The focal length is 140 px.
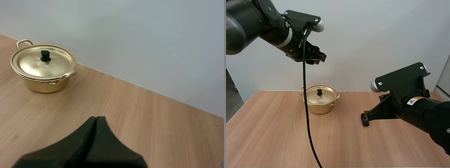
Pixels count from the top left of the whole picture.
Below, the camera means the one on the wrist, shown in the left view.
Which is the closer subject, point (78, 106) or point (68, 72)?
point (68, 72)

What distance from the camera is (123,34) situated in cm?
42.4

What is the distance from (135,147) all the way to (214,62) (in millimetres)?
339

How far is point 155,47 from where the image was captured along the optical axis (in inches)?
16.57

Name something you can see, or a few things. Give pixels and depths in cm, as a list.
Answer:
- pot [43, 69]: 36.2 cm

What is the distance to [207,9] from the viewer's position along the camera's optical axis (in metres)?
0.330

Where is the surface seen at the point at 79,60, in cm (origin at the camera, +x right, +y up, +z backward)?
(-13.2, 9.7, -53.4)

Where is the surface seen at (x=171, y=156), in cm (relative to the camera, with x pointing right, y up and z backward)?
(15.3, -18.8, -35.2)

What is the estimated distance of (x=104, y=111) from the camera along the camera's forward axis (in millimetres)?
404

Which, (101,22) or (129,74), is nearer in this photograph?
(101,22)

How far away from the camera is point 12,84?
39.3cm

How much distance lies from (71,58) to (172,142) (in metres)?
0.387

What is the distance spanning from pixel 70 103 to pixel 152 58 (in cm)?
29.6

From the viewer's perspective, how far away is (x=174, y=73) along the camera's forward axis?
460 mm

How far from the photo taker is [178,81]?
0.474m

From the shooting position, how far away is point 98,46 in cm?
47.3

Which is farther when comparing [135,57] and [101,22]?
[135,57]

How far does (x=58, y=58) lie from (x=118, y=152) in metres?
0.403
